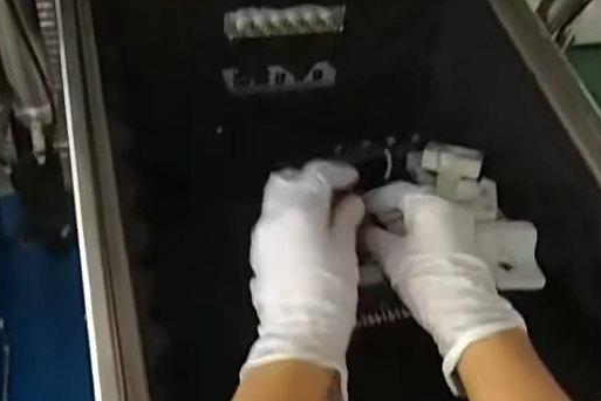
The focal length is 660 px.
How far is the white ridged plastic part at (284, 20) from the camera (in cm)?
59.0
